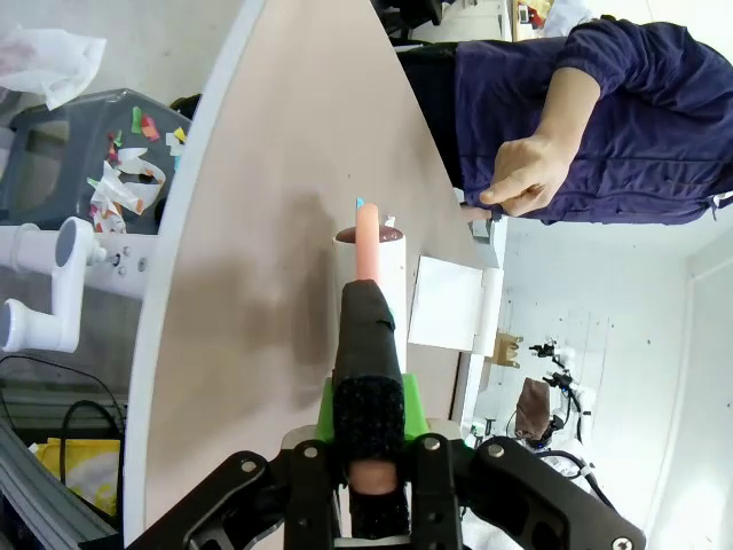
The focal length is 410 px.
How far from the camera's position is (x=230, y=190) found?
0.17 m

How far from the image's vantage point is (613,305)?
3.62 m

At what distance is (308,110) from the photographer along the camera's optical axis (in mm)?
223

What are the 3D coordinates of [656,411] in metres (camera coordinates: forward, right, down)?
(3.245, 2.735, 1.117)

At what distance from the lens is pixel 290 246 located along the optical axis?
0.750 feet

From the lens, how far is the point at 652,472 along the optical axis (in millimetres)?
3131

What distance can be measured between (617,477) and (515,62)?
404.0 centimetres

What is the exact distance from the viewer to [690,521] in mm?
2184

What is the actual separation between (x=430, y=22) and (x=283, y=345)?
2.68 m

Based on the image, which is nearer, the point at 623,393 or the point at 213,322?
the point at 213,322

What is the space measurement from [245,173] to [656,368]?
4.27 meters

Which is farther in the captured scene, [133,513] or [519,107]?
[519,107]

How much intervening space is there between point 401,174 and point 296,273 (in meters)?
0.20

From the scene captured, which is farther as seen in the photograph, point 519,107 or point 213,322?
point 519,107

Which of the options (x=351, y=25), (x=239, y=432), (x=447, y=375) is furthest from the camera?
(x=447, y=375)

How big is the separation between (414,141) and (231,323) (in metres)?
0.30

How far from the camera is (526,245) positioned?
410.1 centimetres

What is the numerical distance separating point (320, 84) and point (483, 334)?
0.35m

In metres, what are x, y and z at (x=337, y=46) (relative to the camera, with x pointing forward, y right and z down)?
(0.240, -0.025, -0.166)

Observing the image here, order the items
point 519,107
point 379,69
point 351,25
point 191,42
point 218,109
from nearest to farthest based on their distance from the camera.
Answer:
point 218,109
point 351,25
point 379,69
point 519,107
point 191,42

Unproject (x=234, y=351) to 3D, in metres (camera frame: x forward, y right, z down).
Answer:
(0.192, -0.068, 0.027)

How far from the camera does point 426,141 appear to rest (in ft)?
1.51

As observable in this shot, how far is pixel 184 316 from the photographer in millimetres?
160
